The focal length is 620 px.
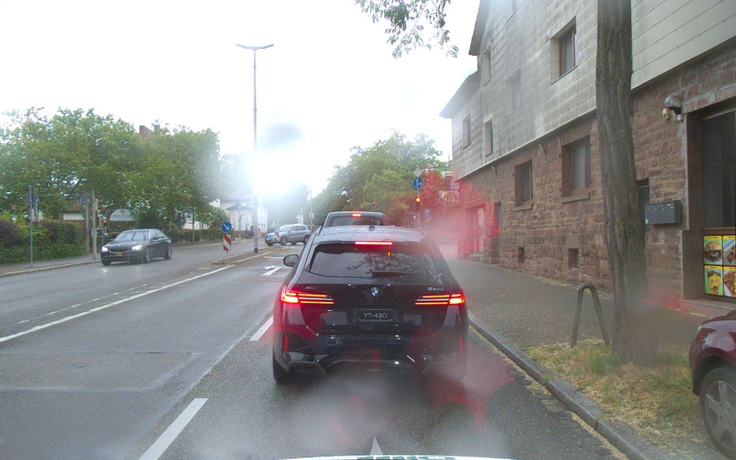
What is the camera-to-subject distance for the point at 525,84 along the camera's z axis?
1729 cm

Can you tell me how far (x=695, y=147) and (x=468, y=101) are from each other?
49.5ft

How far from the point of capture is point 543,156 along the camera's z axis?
1662 cm

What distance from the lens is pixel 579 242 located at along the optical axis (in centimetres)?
1398

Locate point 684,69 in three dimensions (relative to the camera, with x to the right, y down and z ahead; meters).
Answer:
(5.00, -2.40, 9.96)

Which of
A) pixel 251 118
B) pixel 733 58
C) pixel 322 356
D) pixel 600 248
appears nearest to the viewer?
pixel 322 356

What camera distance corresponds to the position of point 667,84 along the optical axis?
1051 centimetres

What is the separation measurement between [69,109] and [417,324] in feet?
194

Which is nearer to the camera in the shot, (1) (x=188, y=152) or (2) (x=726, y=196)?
(2) (x=726, y=196)

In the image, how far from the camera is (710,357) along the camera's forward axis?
4152 mm

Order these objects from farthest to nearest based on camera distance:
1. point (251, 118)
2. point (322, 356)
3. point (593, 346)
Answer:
point (251, 118) → point (593, 346) → point (322, 356)

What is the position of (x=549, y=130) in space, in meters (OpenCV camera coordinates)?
(4.35, -2.26, 15.39)

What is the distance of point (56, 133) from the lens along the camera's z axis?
2074 inches

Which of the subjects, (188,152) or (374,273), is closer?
(374,273)

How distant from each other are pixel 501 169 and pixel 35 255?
21741mm

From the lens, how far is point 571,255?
574 inches

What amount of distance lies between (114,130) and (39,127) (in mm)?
6103

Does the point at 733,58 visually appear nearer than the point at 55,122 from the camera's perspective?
Yes

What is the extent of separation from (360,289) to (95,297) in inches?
376

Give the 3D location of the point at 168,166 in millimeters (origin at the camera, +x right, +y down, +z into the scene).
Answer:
(-20244, -5649, 60989)

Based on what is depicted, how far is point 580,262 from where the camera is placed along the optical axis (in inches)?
571

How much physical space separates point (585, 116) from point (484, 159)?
26.6ft

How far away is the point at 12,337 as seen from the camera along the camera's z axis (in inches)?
329
